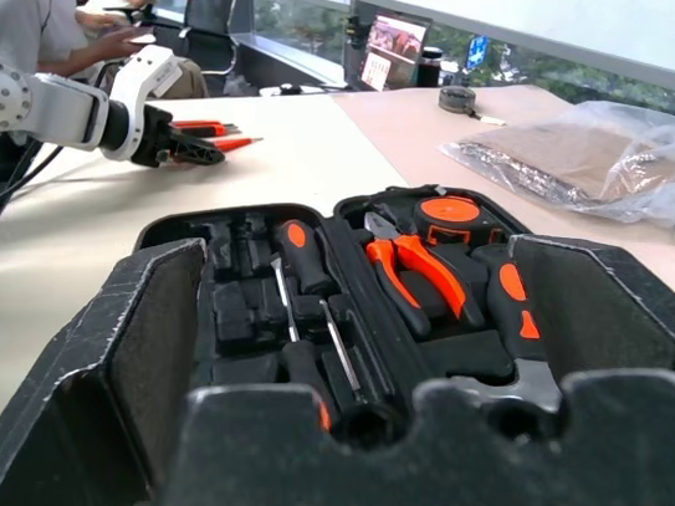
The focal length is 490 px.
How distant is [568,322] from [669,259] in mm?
405

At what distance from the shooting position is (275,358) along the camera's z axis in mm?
269

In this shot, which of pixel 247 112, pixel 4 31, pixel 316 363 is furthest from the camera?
pixel 4 31

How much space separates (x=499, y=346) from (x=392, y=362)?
0.066m

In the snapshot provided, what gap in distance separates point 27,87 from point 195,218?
168mm

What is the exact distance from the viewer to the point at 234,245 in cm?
37.1

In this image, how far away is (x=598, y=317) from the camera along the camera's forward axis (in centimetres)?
7.3

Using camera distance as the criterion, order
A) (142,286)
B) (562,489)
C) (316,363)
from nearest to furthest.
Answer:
(562,489) < (142,286) < (316,363)

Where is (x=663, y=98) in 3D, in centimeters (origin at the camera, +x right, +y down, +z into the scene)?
(54.4, -25.8, 82.2)

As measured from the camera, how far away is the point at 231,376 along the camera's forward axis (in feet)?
0.854

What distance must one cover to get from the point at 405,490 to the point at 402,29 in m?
1.183

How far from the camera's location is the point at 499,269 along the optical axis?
33.7cm

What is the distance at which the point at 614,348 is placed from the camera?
0.231 feet

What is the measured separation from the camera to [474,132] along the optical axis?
661 millimetres

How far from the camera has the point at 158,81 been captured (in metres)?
0.461

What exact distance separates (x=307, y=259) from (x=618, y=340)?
0.914 feet

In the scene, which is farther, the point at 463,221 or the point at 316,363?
the point at 463,221

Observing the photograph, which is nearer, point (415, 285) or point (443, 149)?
point (415, 285)

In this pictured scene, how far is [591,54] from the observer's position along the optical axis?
0.906m

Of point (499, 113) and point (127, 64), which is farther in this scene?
point (499, 113)

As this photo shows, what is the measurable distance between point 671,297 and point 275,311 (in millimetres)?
251

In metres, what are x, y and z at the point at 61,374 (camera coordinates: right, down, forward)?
(-0.032, 0.014, 0.056)

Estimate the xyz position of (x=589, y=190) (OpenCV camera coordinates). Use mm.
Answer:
(231, -58, 453)
